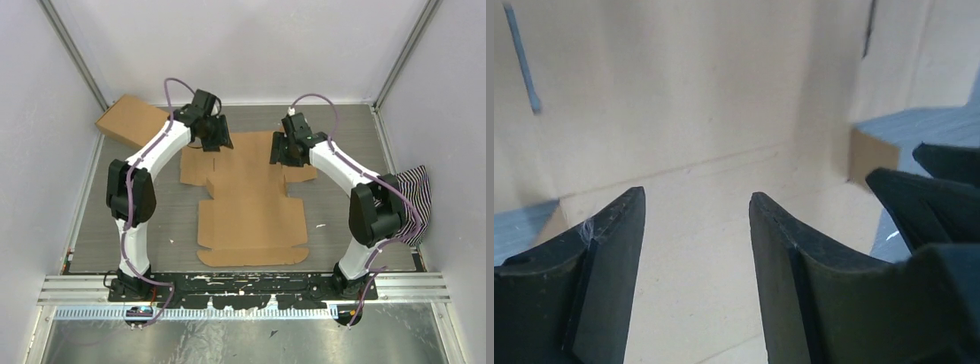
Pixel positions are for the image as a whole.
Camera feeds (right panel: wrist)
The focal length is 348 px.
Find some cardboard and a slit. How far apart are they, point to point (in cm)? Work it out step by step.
Cardboard: at (682, 98), depth ≈ 24.0 cm
Slit: at (522, 55), depth ≈ 19.2 cm
Difference in the image plane ≈ 8.8 cm
Depth difference = 24.0 − 19.2 = 4.8 cm
Straight-line distance = √(difference in the image plane² + depth difference²) = √(8.8² + 4.8²) = 10.0 cm
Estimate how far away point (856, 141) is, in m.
0.327
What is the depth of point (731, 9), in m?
0.228
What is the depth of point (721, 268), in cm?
32.7
